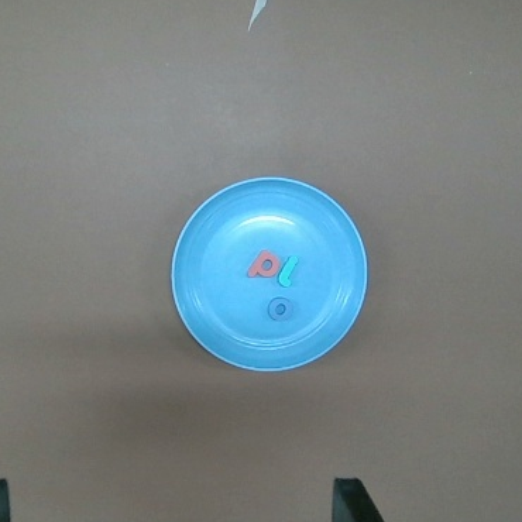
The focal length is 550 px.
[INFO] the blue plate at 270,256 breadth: 19.5 cm
